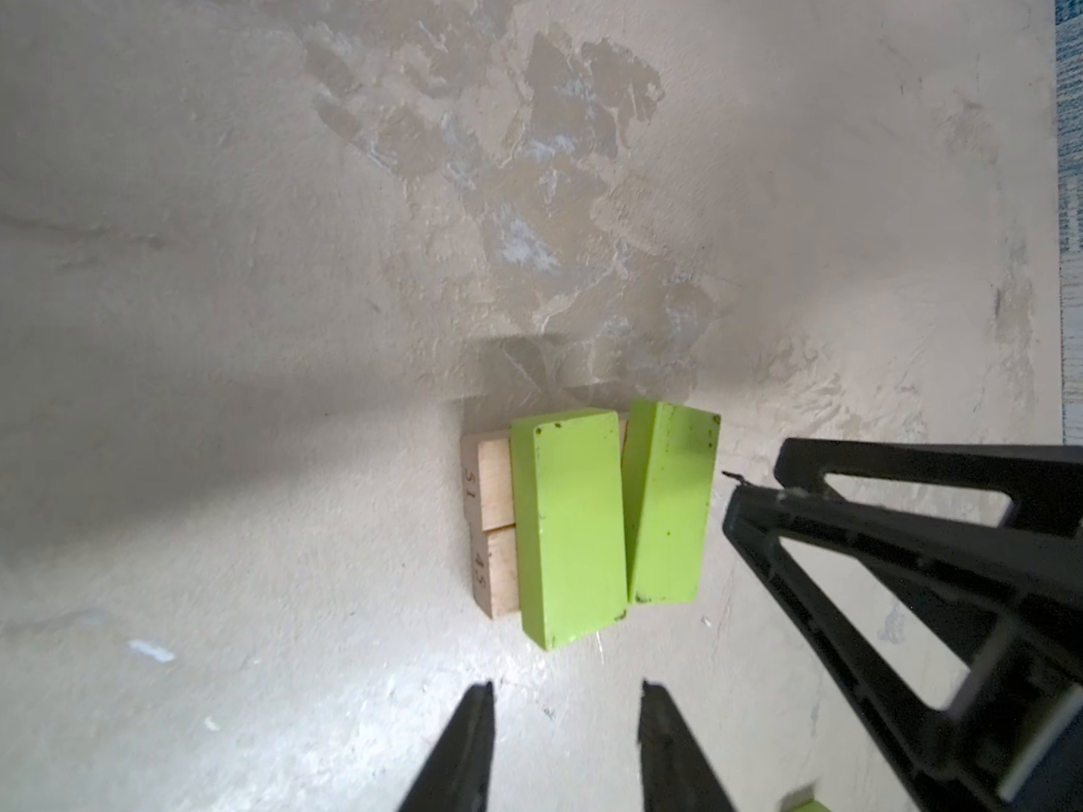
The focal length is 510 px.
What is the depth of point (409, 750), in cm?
15.2
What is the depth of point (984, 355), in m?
0.370
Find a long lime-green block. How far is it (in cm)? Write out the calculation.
Position in the image: (564, 446)
Opposite edges: (564, 413), (574, 639)
Span in pixels = sqrt((574 - 564)**2 + (639 - 413)**2) = 226 px
True span ~ 6.1 cm
Distance = focal length * true span / span in pixels = 510 * 6.1 / 226 = 13.8 cm
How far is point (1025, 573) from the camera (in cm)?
9.3
